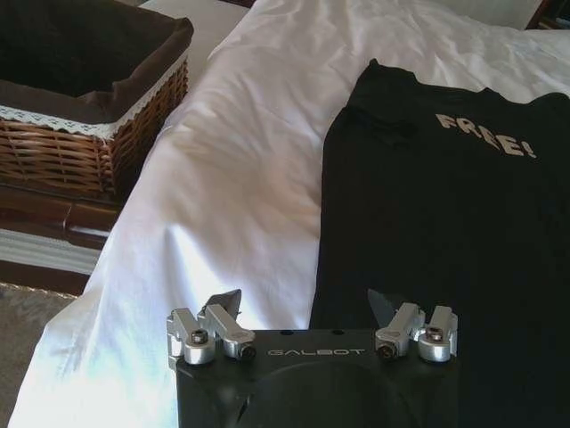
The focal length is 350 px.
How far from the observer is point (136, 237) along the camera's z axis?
0.804 feet

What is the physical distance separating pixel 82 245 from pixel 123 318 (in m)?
0.17

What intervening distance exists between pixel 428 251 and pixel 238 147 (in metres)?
0.22

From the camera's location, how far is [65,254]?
18.82 inches

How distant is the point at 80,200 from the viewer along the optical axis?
1.126 ft

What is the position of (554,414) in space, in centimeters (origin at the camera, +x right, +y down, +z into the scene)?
(20.8, 15.2, 27.2)

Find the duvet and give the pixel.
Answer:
(223,178)

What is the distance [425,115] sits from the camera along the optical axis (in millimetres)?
569

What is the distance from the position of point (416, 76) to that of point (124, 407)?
0.77 m

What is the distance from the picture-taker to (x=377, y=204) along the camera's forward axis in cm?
37.8

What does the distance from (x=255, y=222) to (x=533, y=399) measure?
260mm

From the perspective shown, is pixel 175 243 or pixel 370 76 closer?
pixel 175 243

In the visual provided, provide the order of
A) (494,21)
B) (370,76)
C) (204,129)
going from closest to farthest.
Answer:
1. (204,129)
2. (370,76)
3. (494,21)

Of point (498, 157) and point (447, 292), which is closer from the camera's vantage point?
point (447, 292)

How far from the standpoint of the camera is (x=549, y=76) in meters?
0.98

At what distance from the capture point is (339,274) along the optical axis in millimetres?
293

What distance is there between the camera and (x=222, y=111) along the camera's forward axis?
15.81 inches

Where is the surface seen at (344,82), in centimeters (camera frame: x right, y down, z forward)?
(10.1, -23.7, 61.2)
